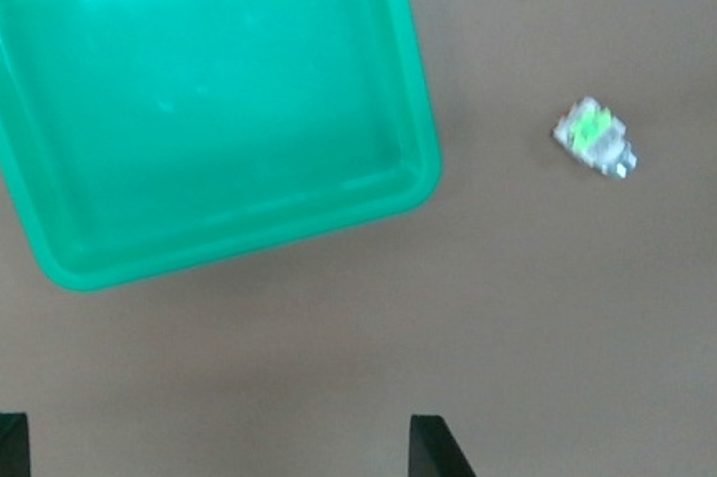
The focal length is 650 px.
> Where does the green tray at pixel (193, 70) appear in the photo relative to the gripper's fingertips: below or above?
above
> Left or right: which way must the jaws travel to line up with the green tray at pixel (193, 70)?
left
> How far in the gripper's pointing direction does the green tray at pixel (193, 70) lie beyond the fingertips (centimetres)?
35.3
